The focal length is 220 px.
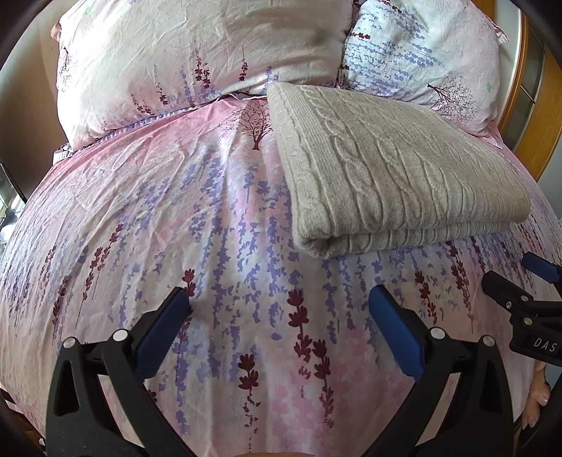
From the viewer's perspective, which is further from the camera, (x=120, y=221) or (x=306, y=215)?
(x=120, y=221)

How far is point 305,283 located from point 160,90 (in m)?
0.30

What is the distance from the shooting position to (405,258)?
0.416 feet

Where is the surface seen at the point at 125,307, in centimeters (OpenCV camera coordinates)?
(-9.9, 5.0, 10.6)

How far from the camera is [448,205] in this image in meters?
0.10

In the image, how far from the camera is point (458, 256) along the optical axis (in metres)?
0.13

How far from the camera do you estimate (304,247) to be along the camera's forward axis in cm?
11.1

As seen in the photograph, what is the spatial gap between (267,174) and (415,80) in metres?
0.32

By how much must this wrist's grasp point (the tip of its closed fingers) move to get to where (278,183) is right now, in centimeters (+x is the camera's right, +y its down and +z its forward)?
(-0.1, -7.0, 3.2)

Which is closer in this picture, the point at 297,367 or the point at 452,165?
the point at 297,367

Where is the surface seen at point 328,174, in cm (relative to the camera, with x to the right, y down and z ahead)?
(2.5, -2.8, 10.6)

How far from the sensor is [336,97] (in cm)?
15.0

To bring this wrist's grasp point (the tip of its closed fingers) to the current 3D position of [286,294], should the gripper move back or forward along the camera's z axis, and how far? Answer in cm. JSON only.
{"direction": "back", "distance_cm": 2.0}

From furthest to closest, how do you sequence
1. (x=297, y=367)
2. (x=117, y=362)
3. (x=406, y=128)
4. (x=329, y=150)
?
(x=406, y=128)
(x=329, y=150)
(x=297, y=367)
(x=117, y=362)

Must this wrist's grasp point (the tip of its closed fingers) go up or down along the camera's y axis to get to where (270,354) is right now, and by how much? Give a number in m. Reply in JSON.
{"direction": "down", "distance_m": 0.026}

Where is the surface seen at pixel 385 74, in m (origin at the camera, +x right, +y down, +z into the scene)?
(0.168, -0.248, 0.248)

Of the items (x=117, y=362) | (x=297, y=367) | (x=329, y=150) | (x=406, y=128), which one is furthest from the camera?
(x=406, y=128)

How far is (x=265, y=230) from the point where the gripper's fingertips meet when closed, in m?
0.04

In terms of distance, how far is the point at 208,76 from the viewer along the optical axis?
22.6cm

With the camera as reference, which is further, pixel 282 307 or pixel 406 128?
pixel 406 128

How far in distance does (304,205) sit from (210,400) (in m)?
0.11

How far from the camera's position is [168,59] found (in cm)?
18.6

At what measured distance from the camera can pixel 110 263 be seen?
125mm

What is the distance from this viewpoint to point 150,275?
0.397ft

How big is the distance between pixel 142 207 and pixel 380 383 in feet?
0.69

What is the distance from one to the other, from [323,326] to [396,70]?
14.65 inches

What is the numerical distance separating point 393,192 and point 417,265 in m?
0.06
